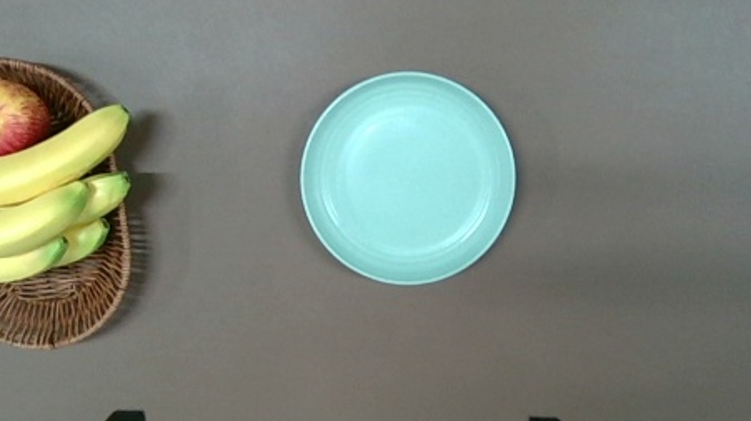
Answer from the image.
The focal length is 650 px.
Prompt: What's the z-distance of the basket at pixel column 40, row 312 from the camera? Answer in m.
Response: 0.644 m.

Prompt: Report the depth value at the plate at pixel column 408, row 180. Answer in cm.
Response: 61.8 cm.

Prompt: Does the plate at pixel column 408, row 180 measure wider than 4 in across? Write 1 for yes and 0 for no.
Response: 1

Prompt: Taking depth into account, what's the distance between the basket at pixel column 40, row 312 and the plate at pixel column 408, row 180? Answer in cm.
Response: 39.1 cm.

